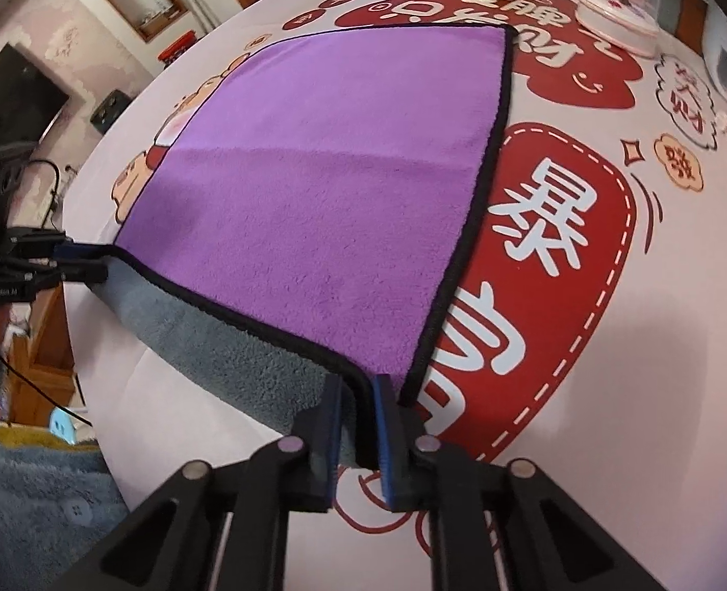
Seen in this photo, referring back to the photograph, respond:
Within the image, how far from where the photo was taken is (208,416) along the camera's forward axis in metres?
0.153

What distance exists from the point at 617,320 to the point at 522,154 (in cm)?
10.5

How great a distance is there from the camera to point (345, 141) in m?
0.180

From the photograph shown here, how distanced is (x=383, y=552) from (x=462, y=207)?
173mm

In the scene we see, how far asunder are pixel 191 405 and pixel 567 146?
0.276m

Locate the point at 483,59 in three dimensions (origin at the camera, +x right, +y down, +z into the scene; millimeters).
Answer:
(94, -182, 176)

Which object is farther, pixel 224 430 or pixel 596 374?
pixel 224 430

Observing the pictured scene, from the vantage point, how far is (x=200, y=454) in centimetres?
14.7

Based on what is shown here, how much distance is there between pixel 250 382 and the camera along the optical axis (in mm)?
141

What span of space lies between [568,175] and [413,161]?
0.091 m

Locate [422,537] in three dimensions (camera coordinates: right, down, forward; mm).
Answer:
(27, 109, 108)

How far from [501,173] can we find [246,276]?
153 millimetres

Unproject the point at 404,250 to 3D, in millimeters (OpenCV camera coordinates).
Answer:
(20, -22, 148)

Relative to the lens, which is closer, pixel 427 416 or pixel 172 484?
pixel 172 484

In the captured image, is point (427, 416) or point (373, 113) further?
point (373, 113)

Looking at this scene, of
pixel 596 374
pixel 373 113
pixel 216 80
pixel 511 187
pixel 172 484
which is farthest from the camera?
pixel 216 80

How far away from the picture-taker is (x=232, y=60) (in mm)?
296

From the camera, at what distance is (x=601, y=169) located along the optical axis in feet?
0.442

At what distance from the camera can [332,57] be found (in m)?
0.220

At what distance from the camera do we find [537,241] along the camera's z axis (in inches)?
5.30

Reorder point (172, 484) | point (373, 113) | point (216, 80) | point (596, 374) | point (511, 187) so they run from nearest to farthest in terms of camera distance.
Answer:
point (172, 484) → point (596, 374) → point (511, 187) → point (373, 113) → point (216, 80)

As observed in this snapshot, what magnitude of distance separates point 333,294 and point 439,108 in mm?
136

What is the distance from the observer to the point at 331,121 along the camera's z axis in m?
0.189
